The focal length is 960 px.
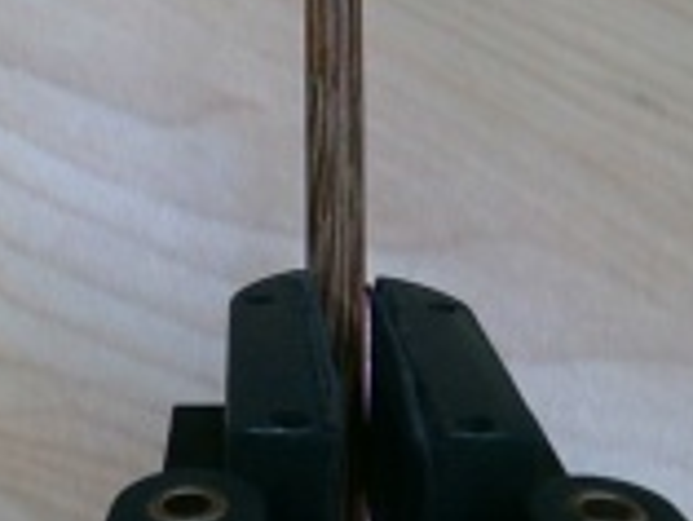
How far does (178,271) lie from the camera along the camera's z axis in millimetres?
169

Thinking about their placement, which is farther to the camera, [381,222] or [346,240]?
[381,222]

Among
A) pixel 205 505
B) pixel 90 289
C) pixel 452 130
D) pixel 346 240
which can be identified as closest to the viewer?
pixel 205 505

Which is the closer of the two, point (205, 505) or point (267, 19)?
point (205, 505)

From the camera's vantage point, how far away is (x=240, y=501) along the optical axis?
71 millimetres

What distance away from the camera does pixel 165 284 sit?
168 millimetres

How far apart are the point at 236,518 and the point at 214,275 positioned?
0.103m

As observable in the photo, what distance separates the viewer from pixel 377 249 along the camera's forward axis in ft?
0.581

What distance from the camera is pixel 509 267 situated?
0.180 m

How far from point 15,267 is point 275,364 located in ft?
0.310

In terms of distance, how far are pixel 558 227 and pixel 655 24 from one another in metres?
0.054

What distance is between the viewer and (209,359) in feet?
0.536

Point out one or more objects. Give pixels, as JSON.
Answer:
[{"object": "chopstick", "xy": [333, 64]}]

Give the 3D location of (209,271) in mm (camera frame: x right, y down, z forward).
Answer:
(-25, 2, 170)

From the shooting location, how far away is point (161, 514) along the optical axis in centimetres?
6.9

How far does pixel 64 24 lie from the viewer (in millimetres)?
186

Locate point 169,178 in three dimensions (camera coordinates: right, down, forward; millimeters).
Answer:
(-33, -15, 176)

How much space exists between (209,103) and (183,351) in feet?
0.163
